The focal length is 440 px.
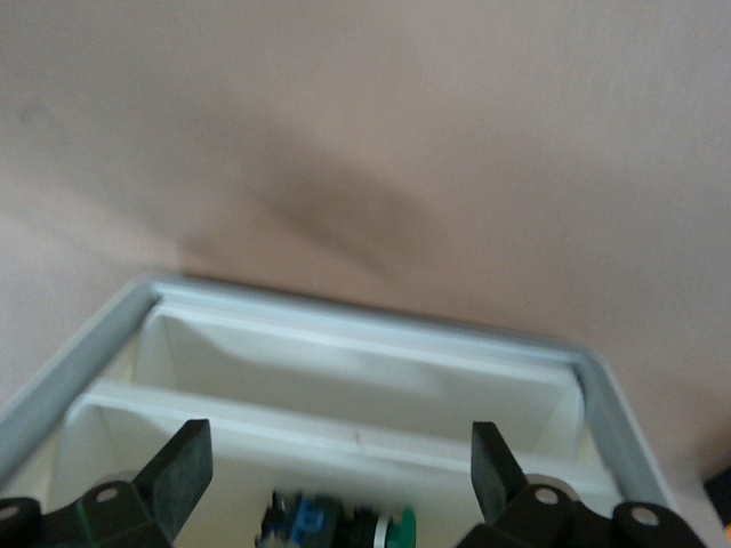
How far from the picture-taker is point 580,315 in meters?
0.254

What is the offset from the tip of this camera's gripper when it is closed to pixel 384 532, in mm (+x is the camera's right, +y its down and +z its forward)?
(18, 65, 56)

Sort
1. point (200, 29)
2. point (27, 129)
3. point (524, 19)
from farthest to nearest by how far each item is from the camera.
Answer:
point (27, 129)
point (200, 29)
point (524, 19)

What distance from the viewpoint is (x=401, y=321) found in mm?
267

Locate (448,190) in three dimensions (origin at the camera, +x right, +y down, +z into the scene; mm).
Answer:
(40, -45, 226)

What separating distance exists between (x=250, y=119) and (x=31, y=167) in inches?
5.62

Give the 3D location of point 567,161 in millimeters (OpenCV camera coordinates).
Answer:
(94, -56, 209)

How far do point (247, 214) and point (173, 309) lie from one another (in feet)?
0.240

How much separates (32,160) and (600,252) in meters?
0.321

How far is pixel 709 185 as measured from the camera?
20.4 centimetres

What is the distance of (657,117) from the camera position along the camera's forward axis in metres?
0.193

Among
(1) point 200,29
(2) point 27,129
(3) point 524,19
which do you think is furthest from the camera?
(2) point 27,129

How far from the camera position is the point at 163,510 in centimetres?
11.7

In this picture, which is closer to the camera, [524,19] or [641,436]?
[524,19]

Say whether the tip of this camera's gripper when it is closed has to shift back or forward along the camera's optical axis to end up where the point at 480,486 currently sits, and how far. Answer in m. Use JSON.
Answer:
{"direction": "back", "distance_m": 0.027}

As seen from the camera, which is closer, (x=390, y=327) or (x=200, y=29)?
(x=200, y=29)

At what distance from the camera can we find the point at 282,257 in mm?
263

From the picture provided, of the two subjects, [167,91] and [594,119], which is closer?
[594,119]

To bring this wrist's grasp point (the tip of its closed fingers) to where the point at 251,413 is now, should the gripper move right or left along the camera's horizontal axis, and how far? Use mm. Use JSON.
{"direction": "left", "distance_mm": 45}

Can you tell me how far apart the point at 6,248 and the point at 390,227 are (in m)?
0.258

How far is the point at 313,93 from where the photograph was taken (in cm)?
21.0

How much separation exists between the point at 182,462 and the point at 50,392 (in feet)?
0.355

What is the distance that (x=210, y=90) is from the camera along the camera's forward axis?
0.711 ft

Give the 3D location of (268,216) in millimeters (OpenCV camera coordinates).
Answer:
(-56, -35, 249)

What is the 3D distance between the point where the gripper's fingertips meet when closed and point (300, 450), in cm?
5.2

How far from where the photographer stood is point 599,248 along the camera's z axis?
230mm

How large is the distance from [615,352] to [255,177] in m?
0.233
